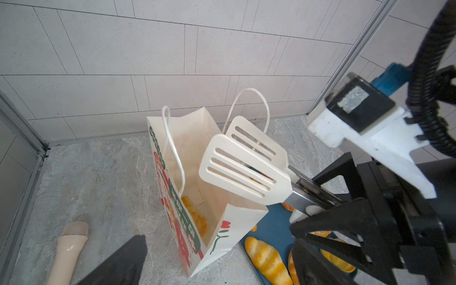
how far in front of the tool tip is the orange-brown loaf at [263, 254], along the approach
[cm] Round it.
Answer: Approx. 18 centimeters.
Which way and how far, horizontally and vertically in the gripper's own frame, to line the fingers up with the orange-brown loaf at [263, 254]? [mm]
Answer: Go 108 millimeters to the right and 291 millimeters down.
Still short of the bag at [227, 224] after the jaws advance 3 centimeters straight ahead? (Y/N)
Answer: Y
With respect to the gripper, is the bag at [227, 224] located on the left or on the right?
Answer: Right, I think.
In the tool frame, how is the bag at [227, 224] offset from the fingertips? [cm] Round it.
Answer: In the end effector's own frame, reaching the bag at [227, 224] takes a move of 1 centimeter to the right, 8 centimeters down and 8 centimeters forward.
